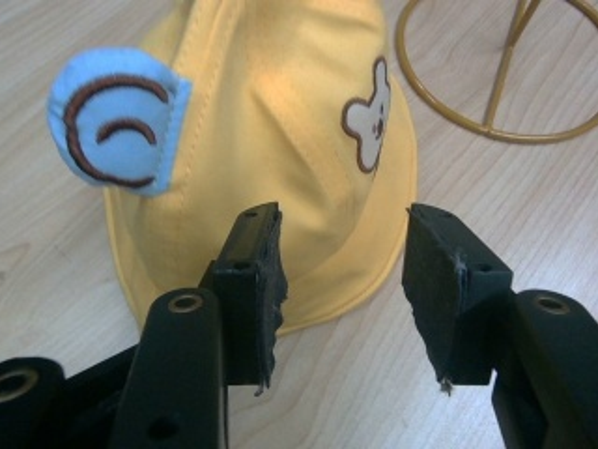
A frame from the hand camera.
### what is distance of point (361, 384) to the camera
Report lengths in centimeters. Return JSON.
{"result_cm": 20.6}

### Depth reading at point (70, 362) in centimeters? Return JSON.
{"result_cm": 21.2}

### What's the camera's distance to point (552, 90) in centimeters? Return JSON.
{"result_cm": 27.4}

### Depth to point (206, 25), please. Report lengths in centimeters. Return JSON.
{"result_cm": 13.1}

